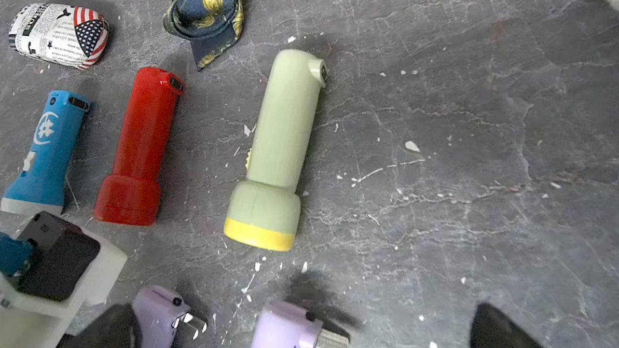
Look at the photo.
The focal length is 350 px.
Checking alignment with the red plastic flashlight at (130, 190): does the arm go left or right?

Left!

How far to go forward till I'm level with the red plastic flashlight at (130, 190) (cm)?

15 cm along the approach axis.

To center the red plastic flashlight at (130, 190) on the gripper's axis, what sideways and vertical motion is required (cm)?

You'd move 14 cm to the left and 7 cm down.

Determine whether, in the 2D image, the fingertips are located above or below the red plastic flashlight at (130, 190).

In the 2D image, the fingertips are below the red plastic flashlight at (130, 190).

